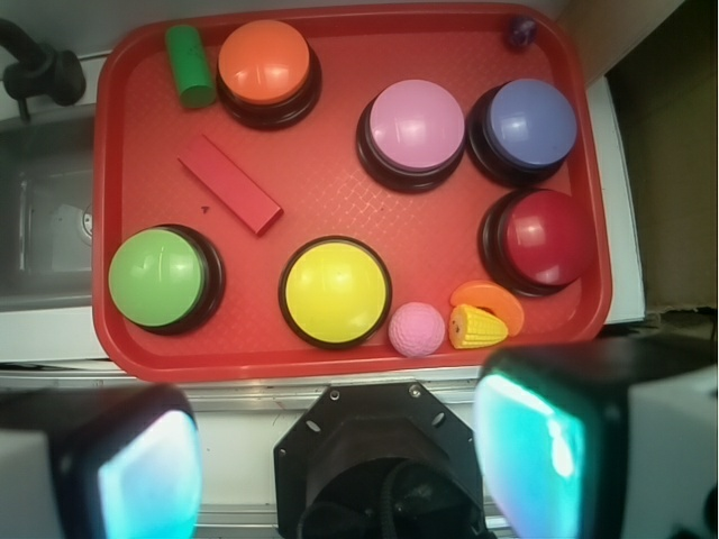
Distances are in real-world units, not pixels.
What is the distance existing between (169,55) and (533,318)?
0.383m

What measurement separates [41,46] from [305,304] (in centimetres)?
33.5

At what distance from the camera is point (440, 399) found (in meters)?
0.291

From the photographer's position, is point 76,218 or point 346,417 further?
point 76,218

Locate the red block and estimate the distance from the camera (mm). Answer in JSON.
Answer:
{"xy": [228, 185], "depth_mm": 299}

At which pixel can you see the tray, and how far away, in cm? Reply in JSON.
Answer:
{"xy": [337, 357], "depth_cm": 28.8}

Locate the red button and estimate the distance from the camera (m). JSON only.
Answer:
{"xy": [545, 235], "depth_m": 0.277}

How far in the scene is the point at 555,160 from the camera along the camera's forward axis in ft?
0.917

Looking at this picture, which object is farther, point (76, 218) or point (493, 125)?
point (76, 218)

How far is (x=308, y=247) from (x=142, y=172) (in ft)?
0.539

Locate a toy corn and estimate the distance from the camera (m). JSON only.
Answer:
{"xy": [476, 326], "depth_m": 0.279}

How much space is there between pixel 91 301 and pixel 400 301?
0.267 metres

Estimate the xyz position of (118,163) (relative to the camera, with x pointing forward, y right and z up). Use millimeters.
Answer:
(307, -191, 96)

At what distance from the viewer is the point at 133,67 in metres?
0.316

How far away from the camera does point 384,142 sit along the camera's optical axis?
27.9 centimetres

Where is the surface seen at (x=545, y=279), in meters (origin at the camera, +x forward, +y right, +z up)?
(0.280, 0.157, -0.003)

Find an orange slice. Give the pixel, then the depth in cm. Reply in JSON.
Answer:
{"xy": [490, 301], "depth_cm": 28.9}

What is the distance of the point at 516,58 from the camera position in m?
0.317

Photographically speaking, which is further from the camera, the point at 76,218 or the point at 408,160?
the point at 76,218

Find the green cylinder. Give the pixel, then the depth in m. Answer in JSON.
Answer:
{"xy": [190, 64], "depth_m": 0.294}

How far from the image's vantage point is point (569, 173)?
31.4 centimetres

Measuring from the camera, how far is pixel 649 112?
30.6 cm

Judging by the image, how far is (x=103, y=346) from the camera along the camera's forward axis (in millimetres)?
290
